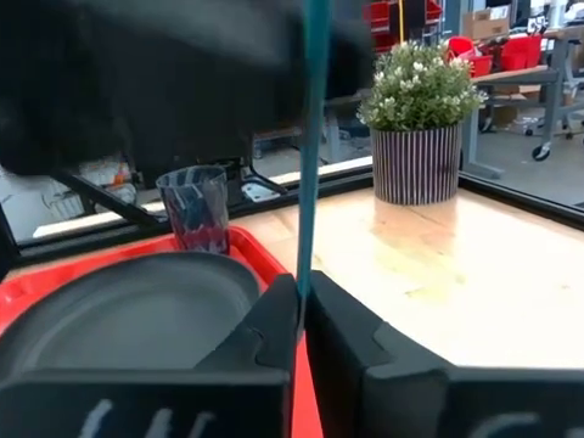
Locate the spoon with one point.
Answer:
[312, 145]

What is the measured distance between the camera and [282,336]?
6.8cm

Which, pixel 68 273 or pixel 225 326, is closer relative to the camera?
pixel 225 326

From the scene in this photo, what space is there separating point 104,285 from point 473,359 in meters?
0.37

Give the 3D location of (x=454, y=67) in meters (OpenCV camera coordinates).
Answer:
(0.217, -0.205, 0.548)

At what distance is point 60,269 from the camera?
0.50m

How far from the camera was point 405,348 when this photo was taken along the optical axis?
0.07 m

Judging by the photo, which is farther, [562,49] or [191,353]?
[562,49]

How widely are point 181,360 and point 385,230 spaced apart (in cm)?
32.4

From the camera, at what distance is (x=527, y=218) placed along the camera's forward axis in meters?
0.54

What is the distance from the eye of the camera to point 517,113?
3.68 metres

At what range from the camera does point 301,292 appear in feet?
0.30

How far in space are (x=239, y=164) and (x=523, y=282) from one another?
1.432 ft

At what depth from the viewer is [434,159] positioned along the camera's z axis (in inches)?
22.95

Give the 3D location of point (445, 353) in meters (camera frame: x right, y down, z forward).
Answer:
(0.123, 0.108, 0.326)

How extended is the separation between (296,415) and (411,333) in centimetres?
13.0

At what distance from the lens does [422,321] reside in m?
0.36

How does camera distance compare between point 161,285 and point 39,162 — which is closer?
point 39,162
